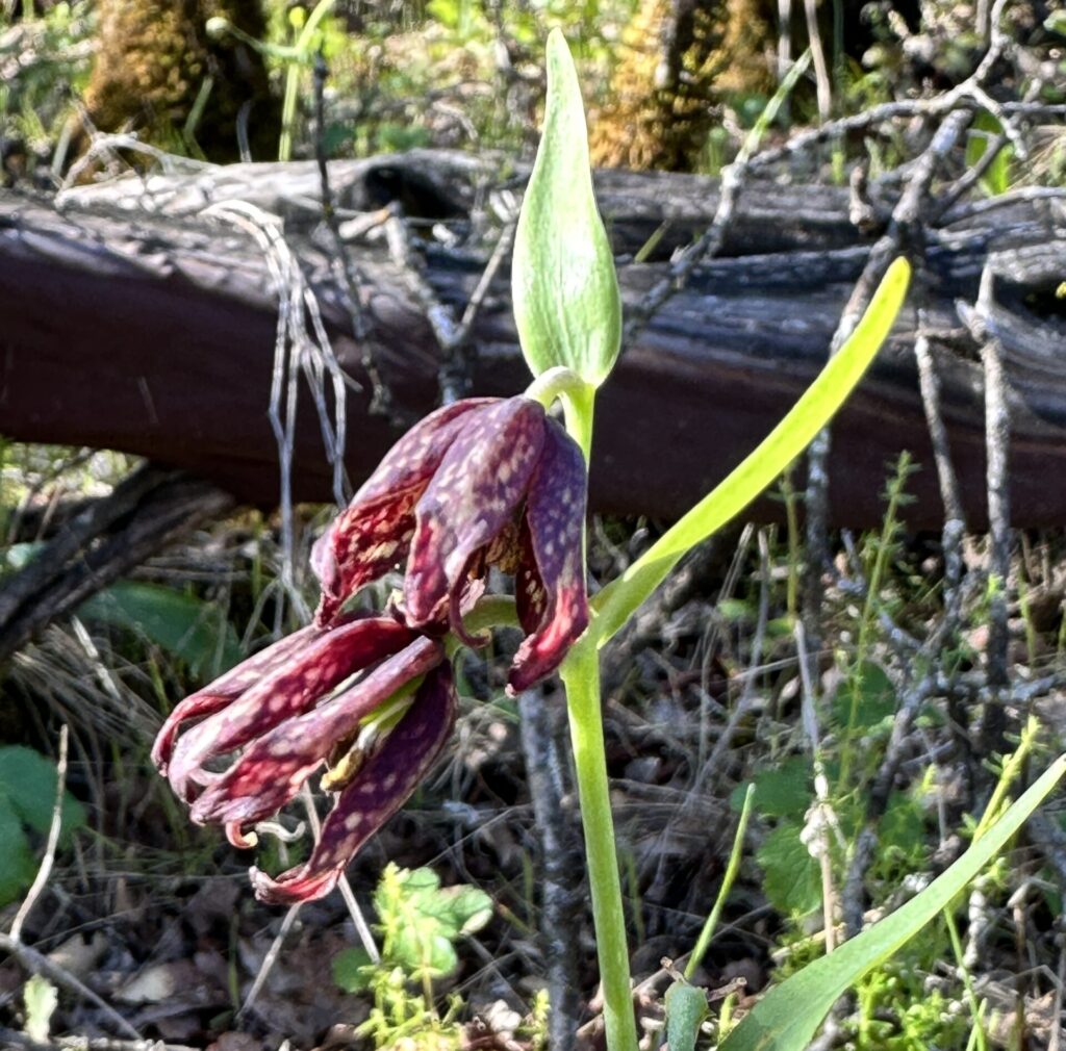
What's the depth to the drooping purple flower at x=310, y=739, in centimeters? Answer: Depth: 26.9 cm.
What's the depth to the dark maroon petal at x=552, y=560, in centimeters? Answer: Depth: 26.1 cm.
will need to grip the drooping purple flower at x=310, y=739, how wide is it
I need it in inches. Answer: Something like 1.1 in.
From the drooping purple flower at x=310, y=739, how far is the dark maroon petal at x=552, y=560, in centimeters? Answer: I'd say 4.1 cm.
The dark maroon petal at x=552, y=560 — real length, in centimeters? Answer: It measures roughly 3.2 cm.
